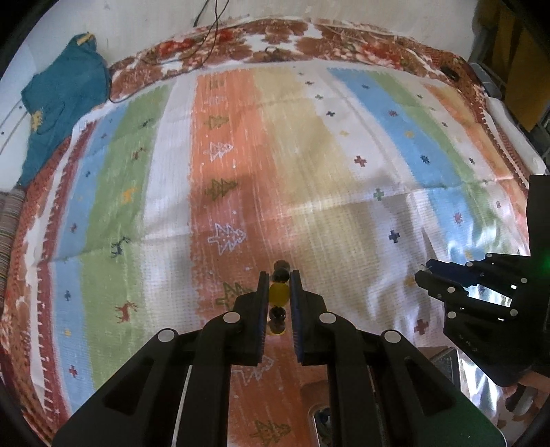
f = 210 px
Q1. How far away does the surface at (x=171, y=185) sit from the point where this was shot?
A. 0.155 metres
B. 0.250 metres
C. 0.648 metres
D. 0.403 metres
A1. B

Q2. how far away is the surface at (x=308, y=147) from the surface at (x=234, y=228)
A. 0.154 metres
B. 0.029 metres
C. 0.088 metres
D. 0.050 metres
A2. A

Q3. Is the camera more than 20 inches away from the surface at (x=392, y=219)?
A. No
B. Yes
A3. A

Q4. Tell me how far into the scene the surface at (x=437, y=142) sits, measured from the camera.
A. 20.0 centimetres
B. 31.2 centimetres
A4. B

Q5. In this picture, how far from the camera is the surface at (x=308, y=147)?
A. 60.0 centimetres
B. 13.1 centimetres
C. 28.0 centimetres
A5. C

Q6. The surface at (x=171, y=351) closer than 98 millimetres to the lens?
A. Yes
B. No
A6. A

